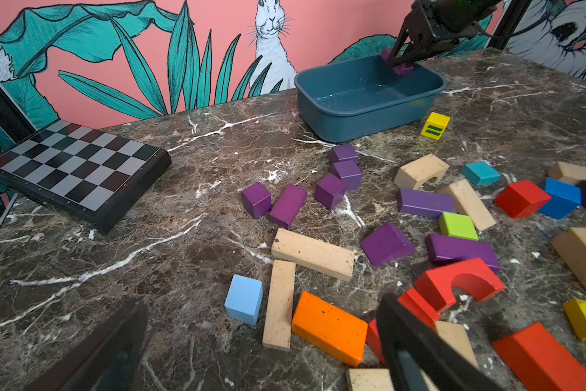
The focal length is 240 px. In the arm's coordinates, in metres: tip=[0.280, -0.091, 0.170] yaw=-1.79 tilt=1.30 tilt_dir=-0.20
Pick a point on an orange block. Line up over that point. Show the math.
Orange block: at (328, 327)
Spot straight below the gripper: (272, 381)
Offset right in the picture ~ 0.050 m
Offset up in the picture ~ 0.029 m
Picture right, in the arm's axes = (cos(yaw), sin(yaw)) = (cos(-1.79), sin(-1.79)) = (-0.217, -0.976)
Picture up, in the arm's axes = (-sin(yaw), cos(yaw)) = (0.976, -0.217)
Move = offset right * picture right + offset up * picture up = 0.050 * (-0.217, -0.976) + 0.029 * (0.976, -0.217) = (0.017, -0.055) m
Goal = tip + move = (0.280, -0.091) + (0.017, -0.055) = (0.297, -0.146) m
Length of the move = sqrt(0.017**2 + (-0.055)**2) = 0.058 m
Lined up before moving (within 0.02 m)? 0.058 >= 0.02, so no
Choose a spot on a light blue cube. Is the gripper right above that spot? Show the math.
Light blue cube: at (242, 304)
Spot straight below the gripper: (272, 381)
Offset right in the picture ~ -0.025 m
Offset up in the picture ~ 0.048 m
Picture right, in the arm's axes = (cos(yaw), sin(yaw)) = (cos(-1.79), sin(-1.79)) = (-0.217, -0.976)
Picture up, in the arm's axes = (-sin(yaw), cos(yaw)) = (0.976, -0.217)
Move = offset right * picture right + offset up * picture up = -0.025 * (-0.217, -0.976) + 0.048 * (0.976, -0.217) = (0.052, 0.014) m
Goal = tip + move = (0.280, -0.091) + (0.052, 0.014) = (0.332, -0.077) m
Length of the move = sqrt(0.052**2 + 0.014**2) = 0.054 m
Lined up (within 0.02 m)? 0.054 >= 0.02, so no
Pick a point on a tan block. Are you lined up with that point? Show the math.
Tan block: at (428, 168)
Spot straight below the gripper: (272, 381)
Offset right in the picture ~ 0.220 m
Offset up in the picture ~ 0.202 m
Picture right, in the arm's axes = (cos(yaw), sin(yaw)) = (cos(-1.79), sin(-1.79)) = (-0.217, -0.976)
Picture up, in the arm's axes = (-sin(yaw), cos(yaw)) = (0.976, -0.217)
Move = offset right * picture right + offset up * picture up = 0.220 * (-0.217, -0.976) + 0.202 * (0.976, -0.217) = (0.149, -0.259) m
Goal = tip + move = (0.280, -0.091) + (0.149, -0.259) = (0.429, -0.350) m
Length of the move = sqrt(0.149**2 + (-0.259)**2) = 0.299 m
Lined up (within 0.02 m)? 0.299 >= 0.02, so no
